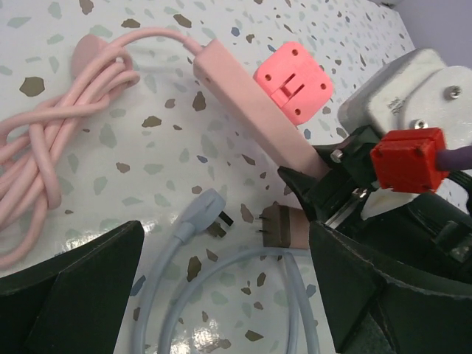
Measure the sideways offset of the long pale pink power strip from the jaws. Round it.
left 12 cm
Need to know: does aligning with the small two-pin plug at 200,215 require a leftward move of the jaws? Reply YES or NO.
YES
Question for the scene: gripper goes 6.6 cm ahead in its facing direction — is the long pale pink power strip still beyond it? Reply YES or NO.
NO
